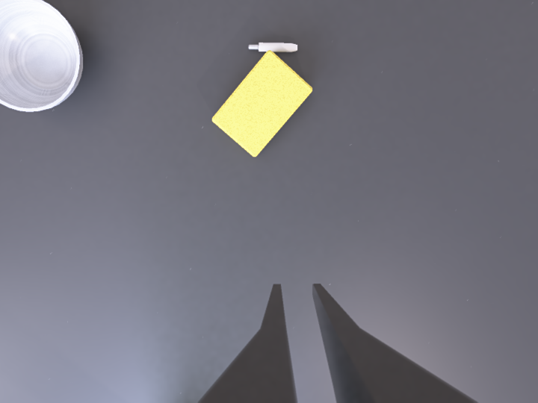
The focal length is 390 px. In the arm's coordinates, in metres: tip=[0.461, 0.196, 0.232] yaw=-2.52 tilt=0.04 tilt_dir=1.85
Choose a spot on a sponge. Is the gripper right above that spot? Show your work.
Sponge: pixel (262, 103)
Where the gripper would land: (281, 184)
Offset right in the picture ≈ -0.019 m
Offset up in the picture ≈ 0.089 m
Picture right, in the arm's axes = (cos(yaw), sin(yaw)) = (cos(-2.52), sin(-2.52)) = (-0.813, -0.582)
Picture up, in the arm's axes = (-sin(yaw), cos(yaw)) = (0.582, -0.813)
Move = offset right × picture right + offset up × picture up = -0.019 × (-0.813, -0.582) + 0.089 × (0.582, -0.813) = (0.067, -0.061) m
Goal = tip + move = (0.461, 0.196) + (0.067, -0.061) = (0.528, 0.135) m
Length of the move = √(0.067² + (-0.061)²) = 0.091 m
Lined up (within 0.02 m)? 0.091 ≥ 0.02, so no
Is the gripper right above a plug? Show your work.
Plug: pixel (273, 47)
Where the gripper would land: (281, 184)
Offset right in the picture ≈ -0.006 m
Offset up in the picture ≈ 0.147 m
Picture right, in the arm's axes = (cos(yaw), sin(yaw)) = (cos(-2.52), sin(-2.52)) = (-0.813, -0.582)
Picture up, in the arm's axes = (-sin(yaw), cos(yaw)) = (0.582, -0.813)
Move = offset right × picture right + offset up × picture up = -0.006 × (-0.813, -0.582) + 0.147 × (0.582, -0.813) = (0.090, -0.116) m
Goal = tip + move = (0.461, 0.196) + (0.090, -0.116) = (0.551, 0.080) m
Length of the move = √(0.090² + (-0.116)²) = 0.147 m
Lined up (within 0.02 m)? 0.147 ≥ 0.02, so no
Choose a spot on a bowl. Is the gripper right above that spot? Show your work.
Bowl: pixel (36, 56)
Where the gripper would land: (281, 184)
Offset right in the picture ≈ -0.262 m
Offset up in the picture ≈ 0.142 m
Picture right, in the arm's axes = (cos(yaw), sin(yaw)) = (cos(-2.52), sin(-2.52)) = (-0.813, -0.582)
Picture up, in the arm's axes = (-sin(yaw), cos(yaw)) = (0.582, -0.813)
Move = offset right × picture right + offset up × picture up = -0.262 × (-0.813, -0.582) + 0.142 × (0.582, -0.813) = (0.296, 0.037) m
Goal = tip + move = (0.461, 0.196) + (0.296, 0.037) = (0.757, 0.233) m
Length of the move = √(0.296² + 0.037²) = 0.298 m
Lined up (within 0.02 m)? 0.298 ≥ 0.02, so no
